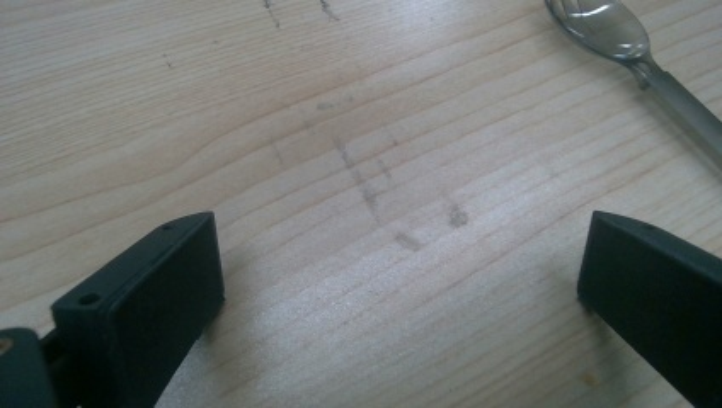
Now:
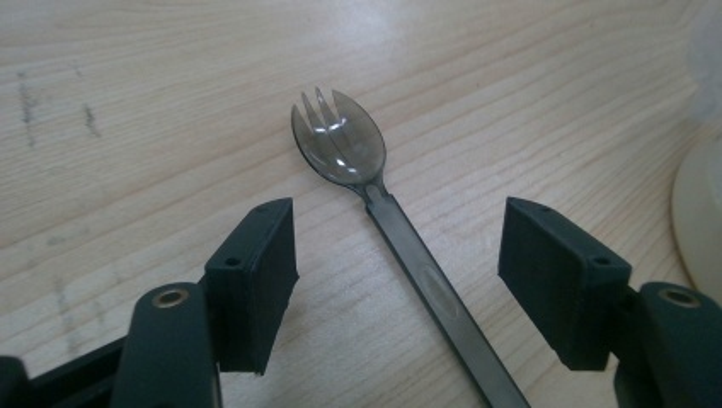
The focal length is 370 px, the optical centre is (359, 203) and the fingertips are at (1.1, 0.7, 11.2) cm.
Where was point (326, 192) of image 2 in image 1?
[582, 75]
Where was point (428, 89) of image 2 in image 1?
out of view
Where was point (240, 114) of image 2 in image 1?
[472, 3]
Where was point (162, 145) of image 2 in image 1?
[402, 28]
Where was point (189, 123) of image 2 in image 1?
[422, 10]
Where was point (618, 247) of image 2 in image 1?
out of view
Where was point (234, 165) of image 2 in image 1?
[479, 48]
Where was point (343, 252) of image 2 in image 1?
[616, 128]
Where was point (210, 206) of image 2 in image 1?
[466, 82]
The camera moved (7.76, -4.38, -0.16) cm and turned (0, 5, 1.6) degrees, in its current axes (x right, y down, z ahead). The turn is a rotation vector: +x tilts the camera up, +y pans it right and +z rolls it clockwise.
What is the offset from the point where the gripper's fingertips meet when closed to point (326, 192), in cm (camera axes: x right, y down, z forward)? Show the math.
In image 1: (582, 75)
Lens distortion: small
With the camera's turn undone = (582, 75) rotated by (0, -5, -1.6) degrees = (537, 75)
Shift in x = 537 - 326 = 211 px
Pixels from centre = 537 - 359 = 178 px
Depth = (focal length * move right - pixels from centre * move ahead) / shift = (370 * 7.76 - 178 * (-0.16)) / 211 = (2871.2 - (-28.48)) / 211 = 2899.68 / 211 = 13.7 cm
Right of the camera = (x - centre x) * depth / focal length = (326 - 359) * 13.7 / 370 = -1.2 cm
Down from the camera = (y - centre y) * depth / focal length = (192 - 203) * 13.7 / 370 = -0.4 cm
From the fingertips = (right, down, depth) - fingertips = (-1.2, -0.4, 13.7) - (1.1, 0.7, 11.2) = (-2.3, -1.1, 2.5) cm
Is that point where the fingertips would close? no
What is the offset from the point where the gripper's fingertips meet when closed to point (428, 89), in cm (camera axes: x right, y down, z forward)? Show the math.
In image 1: out of view, so can't triangulate
Depth ≈ 16.3 cm
Right of the camera = (x - centre x) * depth / focal length = (428 - 359) * 16.3 / 370 = 3.0 cm
Down from the camera = (y - centre y) * depth / focal length = (89 - 203) * 16.3 / 370 = -5.0 cm
From the fingertips = (right, down, depth) - fingertips = (3.0, -5.0, 16.3) - (1.1, 0.7, 11.2) = (1.9, -5.7, 5.1) cm
Is that point where the fingertips would close? no
